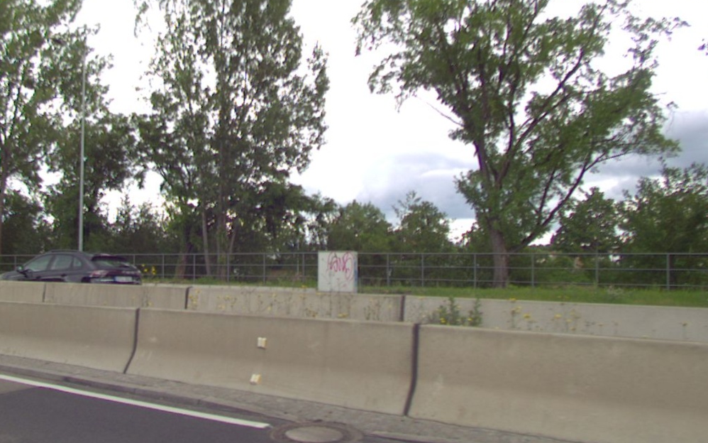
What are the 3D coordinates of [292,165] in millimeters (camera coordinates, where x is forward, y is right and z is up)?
(36559, -3203, 2792)

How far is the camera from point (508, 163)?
29.6 m

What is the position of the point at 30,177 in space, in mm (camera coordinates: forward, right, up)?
(51777, -24983, 3418)

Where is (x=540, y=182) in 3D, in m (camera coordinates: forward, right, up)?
(30.65, 7.40, 1.53)

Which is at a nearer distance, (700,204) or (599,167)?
(700,204)

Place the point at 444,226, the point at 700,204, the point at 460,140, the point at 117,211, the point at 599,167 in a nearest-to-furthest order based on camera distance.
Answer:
the point at 700,204, the point at 460,140, the point at 599,167, the point at 444,226, the point at 117,211

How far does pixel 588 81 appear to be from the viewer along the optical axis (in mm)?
29595

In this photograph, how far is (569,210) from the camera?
3131cm

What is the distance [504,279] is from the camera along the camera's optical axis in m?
29.8

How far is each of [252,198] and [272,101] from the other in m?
6.02

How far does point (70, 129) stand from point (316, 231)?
2189 centimetres

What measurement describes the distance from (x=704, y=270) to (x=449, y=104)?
11.6 metres

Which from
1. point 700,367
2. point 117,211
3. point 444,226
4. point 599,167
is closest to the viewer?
point 700,367

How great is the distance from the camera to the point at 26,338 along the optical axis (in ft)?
28.9

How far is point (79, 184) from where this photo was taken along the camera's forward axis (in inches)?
1541

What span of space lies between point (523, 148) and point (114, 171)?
80.3 feet

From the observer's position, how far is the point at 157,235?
42.1 metres

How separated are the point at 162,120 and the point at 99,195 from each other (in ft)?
21.7

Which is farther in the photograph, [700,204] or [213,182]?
[213,182]

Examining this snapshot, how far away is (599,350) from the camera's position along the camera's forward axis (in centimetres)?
549

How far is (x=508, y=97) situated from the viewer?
29.3m

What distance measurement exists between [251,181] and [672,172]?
19.2 meters
